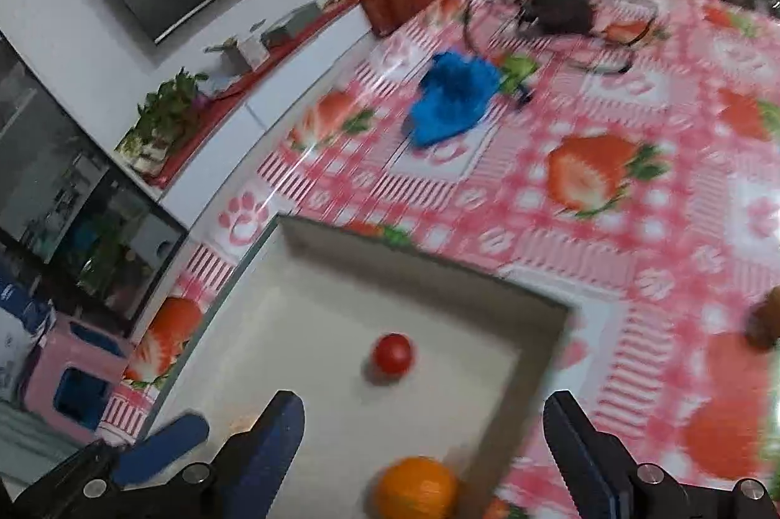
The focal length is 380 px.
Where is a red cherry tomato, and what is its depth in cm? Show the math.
Pixel: (393, 356)
Edges: (387, 375), (398, 333)
Size in the image = sqrt((398 - 387)^2 + (375 - 333)^2) = 43 px
Actual size: about 2.2 cm
Distance = focal length * actual size / size in the image = 380 * 2.2 / 43 = 19.4 cm
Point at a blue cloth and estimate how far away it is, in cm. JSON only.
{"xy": [458, 89], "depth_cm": 29.6}
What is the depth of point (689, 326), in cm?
16.0
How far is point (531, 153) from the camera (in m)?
0.251
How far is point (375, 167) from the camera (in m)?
0.299
